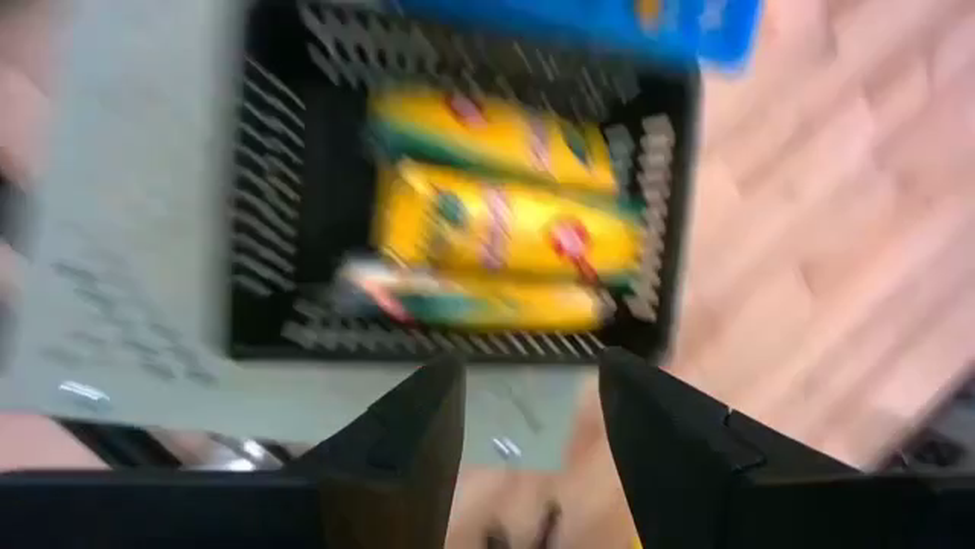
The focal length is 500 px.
- How far from the camera would you say the black bin at (316,153) is?
(A) 36.2 centimetres
(B) 19.9 centimetres
- B
- To center the gripper on the black bin at (316,153), go left or right?
(A) left
(B) right
- A
- Is the yellow pack at (482,134) beyond where the jaws end up after a 5.1 centimetres advance along their pointing direction?
(A) Yes
(B) No
- A
